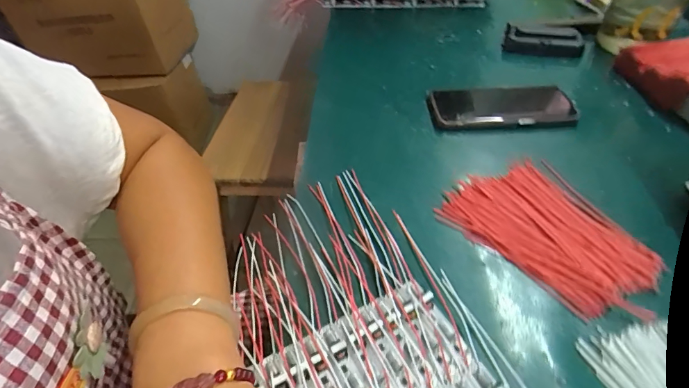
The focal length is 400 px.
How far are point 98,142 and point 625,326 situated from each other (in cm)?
38.6

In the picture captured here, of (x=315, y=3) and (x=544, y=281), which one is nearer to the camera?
(x=544, y=281)

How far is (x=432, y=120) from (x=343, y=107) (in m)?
0.113

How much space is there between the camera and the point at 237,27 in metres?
1.522

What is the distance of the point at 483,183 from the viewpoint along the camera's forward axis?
1.269 feet

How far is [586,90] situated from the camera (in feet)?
1.668

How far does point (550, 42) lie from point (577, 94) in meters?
0.098

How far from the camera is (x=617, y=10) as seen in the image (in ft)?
1.819

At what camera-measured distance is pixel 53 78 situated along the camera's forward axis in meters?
0.251

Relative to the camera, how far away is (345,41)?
832mm

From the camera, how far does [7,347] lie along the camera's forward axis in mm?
163

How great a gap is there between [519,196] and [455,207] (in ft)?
0.195

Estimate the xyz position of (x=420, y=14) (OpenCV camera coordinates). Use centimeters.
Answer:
(13.8, -32.4, 71.7)

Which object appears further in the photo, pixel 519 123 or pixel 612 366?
pixel 519 123

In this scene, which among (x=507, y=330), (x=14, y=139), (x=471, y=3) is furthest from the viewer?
(x=471, y=3)

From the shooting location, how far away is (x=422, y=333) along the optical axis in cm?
28.4

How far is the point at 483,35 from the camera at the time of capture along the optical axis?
635mm

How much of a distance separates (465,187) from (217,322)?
0.264 meters

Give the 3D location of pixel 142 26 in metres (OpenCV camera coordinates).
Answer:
(-0.661, -0.547, 1.295)

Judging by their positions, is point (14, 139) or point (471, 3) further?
point (471, 3)

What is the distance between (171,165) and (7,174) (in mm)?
104

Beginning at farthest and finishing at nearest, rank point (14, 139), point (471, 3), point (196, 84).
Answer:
point (196, 84) > point (471, 3) > point (14, 139)

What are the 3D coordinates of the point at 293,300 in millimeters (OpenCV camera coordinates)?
(-39, 82, 305)
